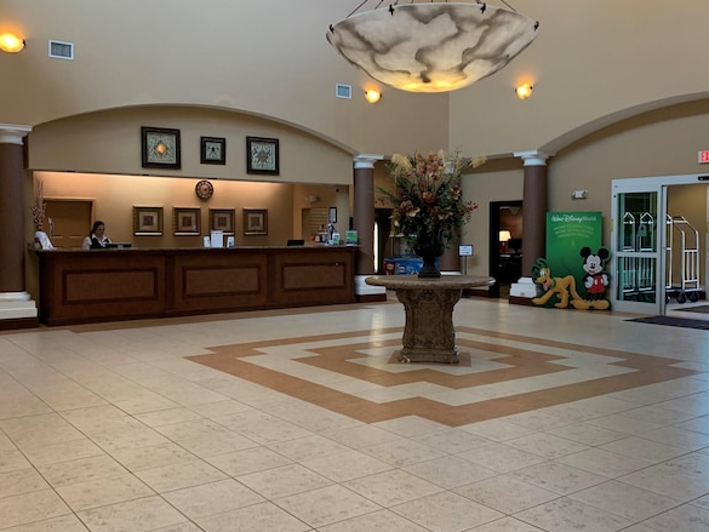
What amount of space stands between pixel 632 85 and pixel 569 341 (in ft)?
14.5

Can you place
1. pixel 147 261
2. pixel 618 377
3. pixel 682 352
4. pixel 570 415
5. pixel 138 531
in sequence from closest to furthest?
pixel 138 531 → pixel 570 415 → pixel 618 377 → pixel 682 352 → pixel 147 261

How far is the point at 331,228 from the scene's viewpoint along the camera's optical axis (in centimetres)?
1266

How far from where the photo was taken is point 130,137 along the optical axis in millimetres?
10249

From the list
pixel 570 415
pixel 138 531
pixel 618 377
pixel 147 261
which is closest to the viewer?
pixel 138 531

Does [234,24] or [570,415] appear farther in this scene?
[234,24]

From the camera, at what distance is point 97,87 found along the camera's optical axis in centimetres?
958

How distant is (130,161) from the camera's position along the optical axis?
33.6 feet

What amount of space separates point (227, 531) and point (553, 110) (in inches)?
389

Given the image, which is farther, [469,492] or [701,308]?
[701,308]

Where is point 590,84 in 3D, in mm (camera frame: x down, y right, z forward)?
(-2811, 3654, 10767)

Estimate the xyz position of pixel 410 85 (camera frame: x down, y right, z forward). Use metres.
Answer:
(-1.64, 0.51, 6.33)

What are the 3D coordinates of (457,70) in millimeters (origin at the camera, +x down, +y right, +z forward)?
(-1687, 890, 6034)

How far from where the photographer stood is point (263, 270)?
36.7ft

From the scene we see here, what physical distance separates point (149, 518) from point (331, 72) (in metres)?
9.66

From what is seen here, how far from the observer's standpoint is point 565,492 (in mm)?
3394

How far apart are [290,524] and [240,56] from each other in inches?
354

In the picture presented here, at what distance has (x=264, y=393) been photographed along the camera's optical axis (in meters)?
5.51

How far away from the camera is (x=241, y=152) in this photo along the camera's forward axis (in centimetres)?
1131

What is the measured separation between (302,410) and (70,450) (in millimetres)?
1549

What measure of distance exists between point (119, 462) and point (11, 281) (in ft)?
20.7

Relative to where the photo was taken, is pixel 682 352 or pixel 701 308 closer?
pixel 682 352

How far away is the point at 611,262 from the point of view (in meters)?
11.3
